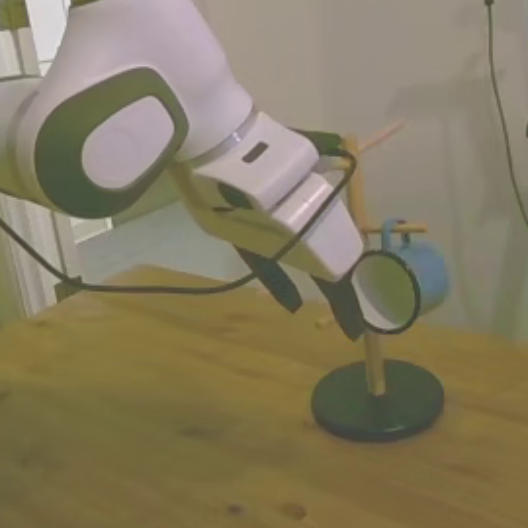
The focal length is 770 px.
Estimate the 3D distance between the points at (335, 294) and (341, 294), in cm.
0.7
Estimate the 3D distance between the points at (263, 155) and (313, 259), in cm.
8.4
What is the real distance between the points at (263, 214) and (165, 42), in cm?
14.0
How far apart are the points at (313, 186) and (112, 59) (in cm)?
16.7
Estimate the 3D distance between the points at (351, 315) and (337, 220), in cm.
12.2
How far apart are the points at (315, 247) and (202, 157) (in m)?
0.105
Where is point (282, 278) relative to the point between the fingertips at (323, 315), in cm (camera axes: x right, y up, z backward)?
-3.6, 3.1, -1.9
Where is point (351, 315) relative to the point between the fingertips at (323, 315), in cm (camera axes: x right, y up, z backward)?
1.8, 0.9, 5.1
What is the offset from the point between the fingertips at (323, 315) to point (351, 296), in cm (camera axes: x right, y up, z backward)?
1.8, 2.7, 5.8
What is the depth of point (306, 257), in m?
0.576
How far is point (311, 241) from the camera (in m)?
0.549
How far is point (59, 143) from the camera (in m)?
0.484
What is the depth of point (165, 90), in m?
0.518
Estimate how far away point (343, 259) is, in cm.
56.5
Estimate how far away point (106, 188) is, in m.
0.498
